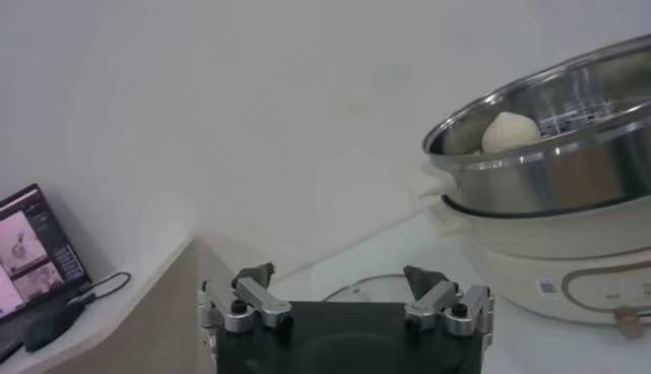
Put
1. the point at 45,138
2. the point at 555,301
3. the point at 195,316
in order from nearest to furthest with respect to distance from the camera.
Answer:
the point at 555,301 < the point at 45,138 < the point at 195,316

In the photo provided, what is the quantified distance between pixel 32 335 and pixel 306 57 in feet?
2.19

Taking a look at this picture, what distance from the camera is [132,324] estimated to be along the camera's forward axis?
2.729 ft

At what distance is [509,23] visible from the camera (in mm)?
653

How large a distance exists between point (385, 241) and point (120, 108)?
62.8 cm

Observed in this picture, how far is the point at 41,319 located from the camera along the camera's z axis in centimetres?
53.6

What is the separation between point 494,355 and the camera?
38.5 cm

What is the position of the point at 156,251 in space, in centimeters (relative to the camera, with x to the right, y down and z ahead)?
(-38.3, 14.1, 74.7)

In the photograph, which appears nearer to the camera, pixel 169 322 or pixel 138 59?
pixel 138 59

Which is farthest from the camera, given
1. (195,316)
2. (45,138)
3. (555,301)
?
(195,316)

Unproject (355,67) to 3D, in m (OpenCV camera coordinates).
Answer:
(0.058, -0.245, 0.678)

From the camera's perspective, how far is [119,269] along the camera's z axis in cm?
78.4

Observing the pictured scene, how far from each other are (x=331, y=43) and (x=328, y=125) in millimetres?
162

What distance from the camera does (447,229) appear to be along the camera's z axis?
0.42 meters

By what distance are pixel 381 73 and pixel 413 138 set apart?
5.95 inches

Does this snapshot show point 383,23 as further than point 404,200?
No

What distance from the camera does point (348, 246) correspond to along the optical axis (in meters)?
0.78

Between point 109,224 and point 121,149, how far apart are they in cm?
18.0

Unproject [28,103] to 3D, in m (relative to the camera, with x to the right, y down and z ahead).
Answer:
(-0.625, -0.179, 0.695)

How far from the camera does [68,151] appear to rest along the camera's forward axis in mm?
722

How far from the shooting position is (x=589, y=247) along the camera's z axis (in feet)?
1.03

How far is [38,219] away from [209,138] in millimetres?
422

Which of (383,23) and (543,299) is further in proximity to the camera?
(383,23)
